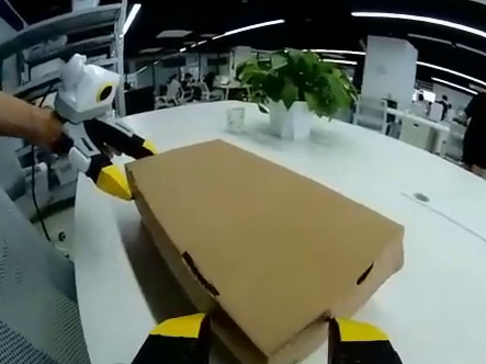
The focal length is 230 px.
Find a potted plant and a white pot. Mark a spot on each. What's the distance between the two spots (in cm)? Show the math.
Potted plant: at (301, 87), depth ≈ 58.3 cm
White pot: at (291, 124), depth ≈ 68.5 cm
Difference across the image ≈ 8.2 cm
Depth difference = 68.5 - 58.3 = 10.2 cm
Straight-line distance = √(difference across the image² + depth difference²) = √(8.2² + 10.2²) = 13.1 cm
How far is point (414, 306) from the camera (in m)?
0.202
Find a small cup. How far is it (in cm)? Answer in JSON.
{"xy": [235, 114], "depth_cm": 74.5}
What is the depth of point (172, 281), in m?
0.226
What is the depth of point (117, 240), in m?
0.271
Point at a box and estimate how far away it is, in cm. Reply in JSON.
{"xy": [273, 253], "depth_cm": 13.6}
